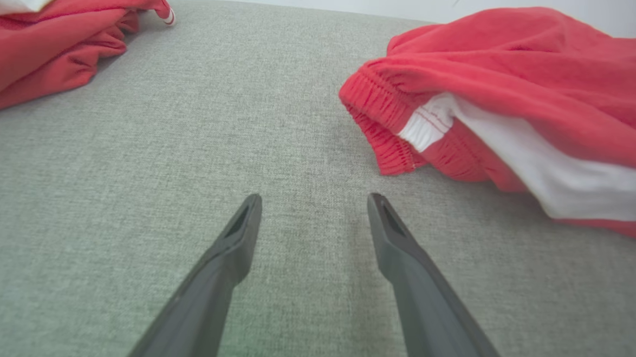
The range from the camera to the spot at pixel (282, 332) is 10 centimetres.
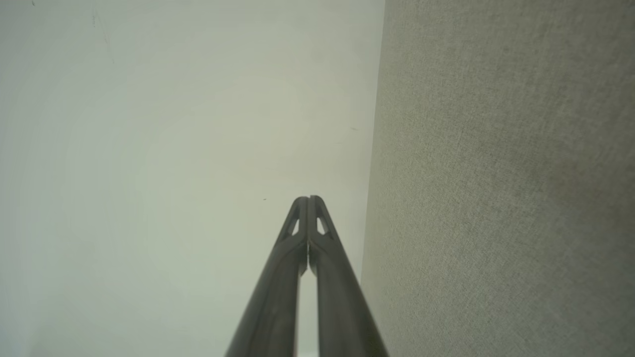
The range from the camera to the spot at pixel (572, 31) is 10 centimetres.
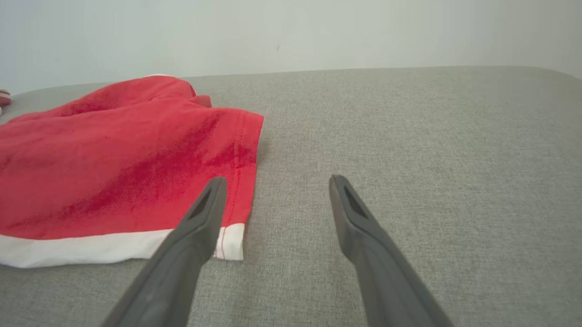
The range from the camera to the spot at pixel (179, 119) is 20 centimetres.
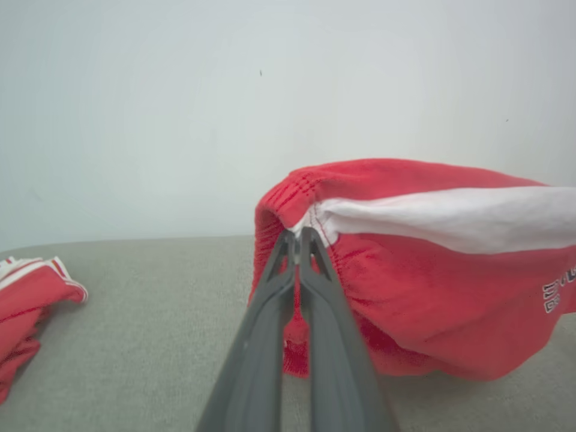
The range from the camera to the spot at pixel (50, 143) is 55 centimetres.
